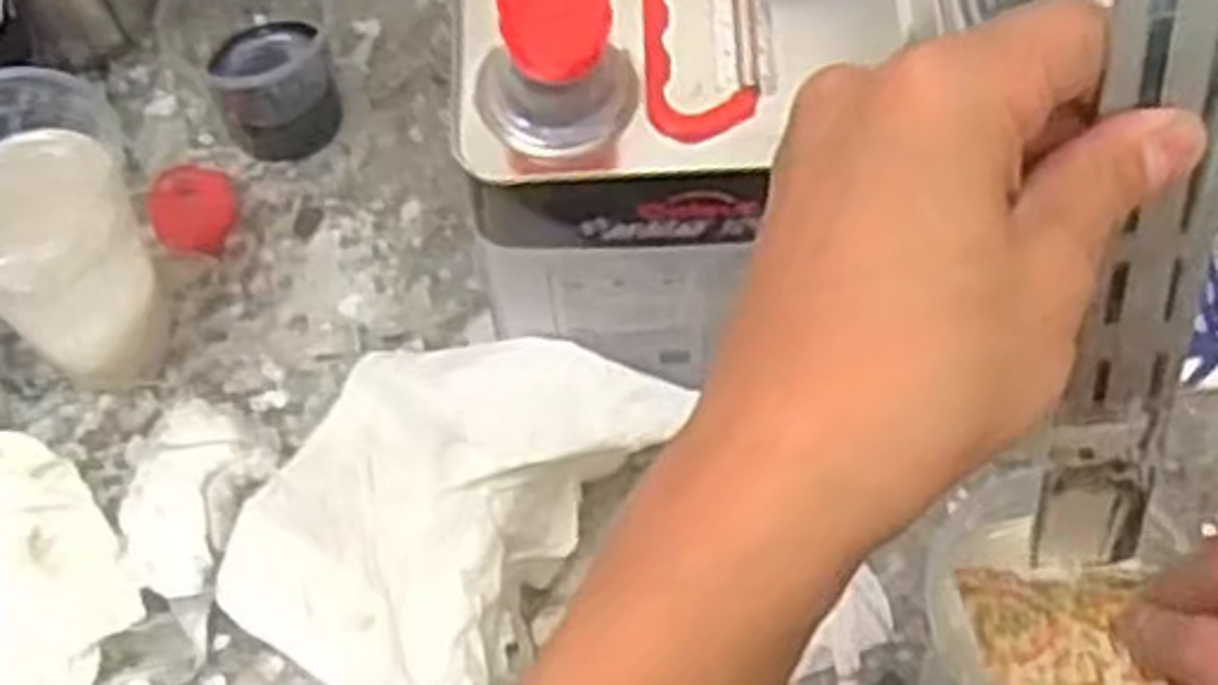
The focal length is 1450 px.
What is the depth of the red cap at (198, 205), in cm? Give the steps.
Edge pixels: (145, 210), (241, 210)
Real size ≈ 4.4 cm
Size in pixels = 241 - 145 = 96 px
Depth = focal length * real size / size in pixels = 1450 * 4.4 / 96 = 66.5 cm
